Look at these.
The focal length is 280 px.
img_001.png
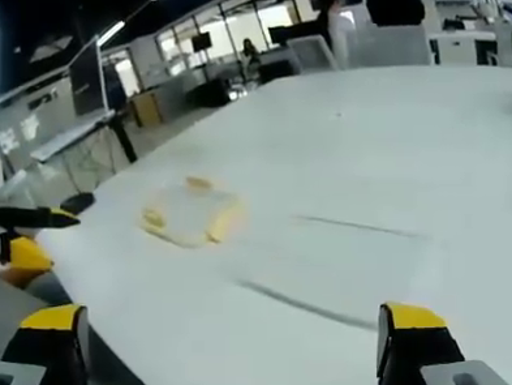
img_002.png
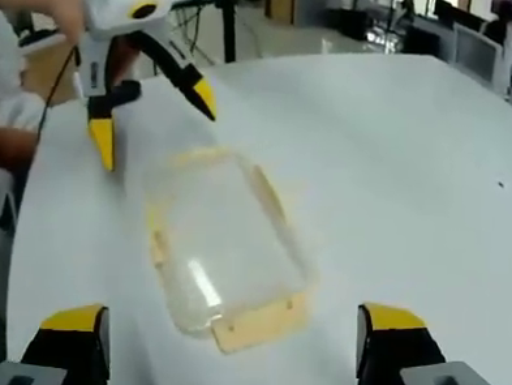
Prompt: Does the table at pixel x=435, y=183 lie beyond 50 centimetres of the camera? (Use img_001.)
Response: no

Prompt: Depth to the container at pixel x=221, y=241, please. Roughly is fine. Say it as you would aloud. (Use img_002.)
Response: twenty-three centimetres

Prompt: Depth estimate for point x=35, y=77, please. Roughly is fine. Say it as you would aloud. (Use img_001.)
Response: three hundred seventy-six centimetres

